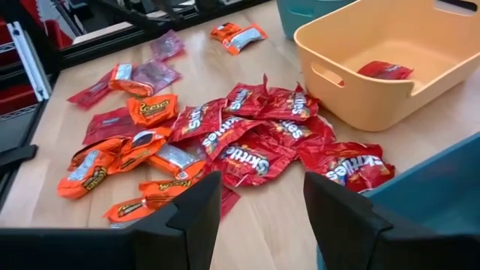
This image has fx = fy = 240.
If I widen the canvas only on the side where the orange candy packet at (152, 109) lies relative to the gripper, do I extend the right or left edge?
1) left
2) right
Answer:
1
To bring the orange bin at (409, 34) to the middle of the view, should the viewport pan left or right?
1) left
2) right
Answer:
2
